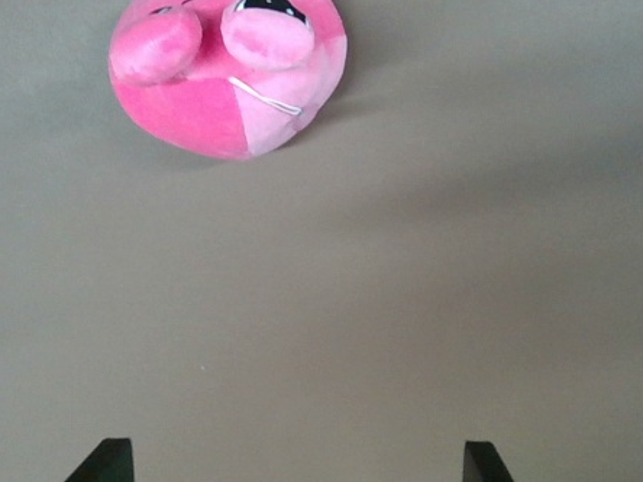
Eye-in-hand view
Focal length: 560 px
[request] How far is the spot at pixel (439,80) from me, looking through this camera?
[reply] 53.0 cm
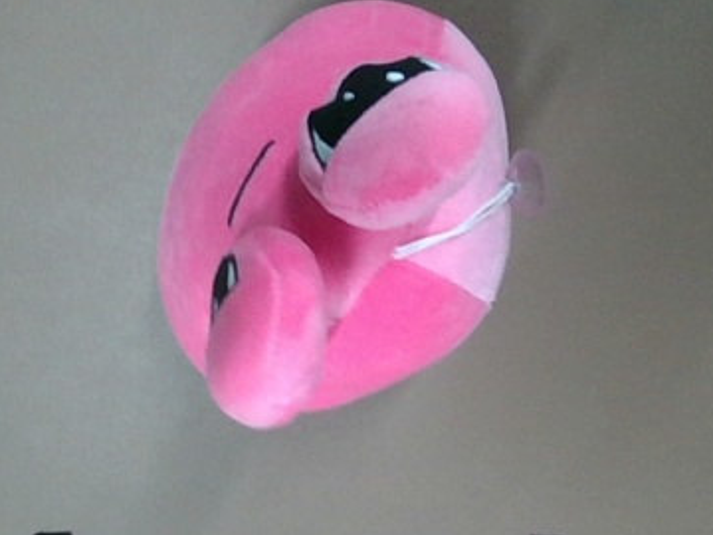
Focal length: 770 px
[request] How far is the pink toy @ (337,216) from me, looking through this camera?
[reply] 22.3 cm
